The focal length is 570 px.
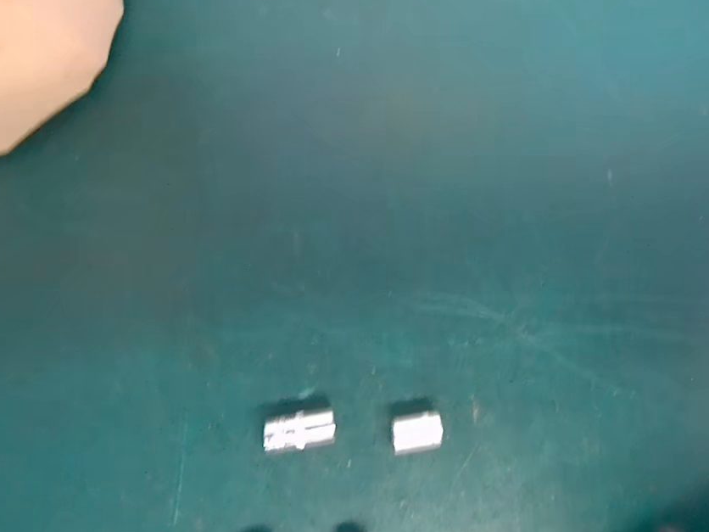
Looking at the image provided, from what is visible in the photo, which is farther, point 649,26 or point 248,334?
point 649,26

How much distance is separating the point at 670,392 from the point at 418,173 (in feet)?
0.49

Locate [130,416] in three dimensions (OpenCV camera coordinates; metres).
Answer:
(-0.075, 0.048, 0.240)

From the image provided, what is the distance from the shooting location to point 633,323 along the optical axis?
9.74 inches

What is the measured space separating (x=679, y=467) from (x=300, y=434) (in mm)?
164

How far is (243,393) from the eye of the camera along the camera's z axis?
0.793ft

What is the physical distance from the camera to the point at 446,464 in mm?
238

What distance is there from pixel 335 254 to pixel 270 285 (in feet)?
0.09

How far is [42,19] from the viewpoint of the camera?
0.21m

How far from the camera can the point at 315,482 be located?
0.777ft

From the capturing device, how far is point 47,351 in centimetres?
24.3

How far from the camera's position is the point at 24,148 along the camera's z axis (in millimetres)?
254

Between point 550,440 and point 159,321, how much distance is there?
16.1 centimetres

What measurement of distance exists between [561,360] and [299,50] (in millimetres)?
175

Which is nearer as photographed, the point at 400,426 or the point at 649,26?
the point at 400,426

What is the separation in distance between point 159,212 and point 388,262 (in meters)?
0.09

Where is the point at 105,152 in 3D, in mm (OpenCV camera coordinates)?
(-92, -43, 254)

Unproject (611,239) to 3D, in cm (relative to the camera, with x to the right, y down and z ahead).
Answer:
(12.2, -1.0, 25.4)

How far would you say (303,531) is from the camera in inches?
9.23

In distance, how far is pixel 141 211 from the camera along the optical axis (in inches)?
9.90

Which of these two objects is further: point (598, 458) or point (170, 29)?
point (170, 29)
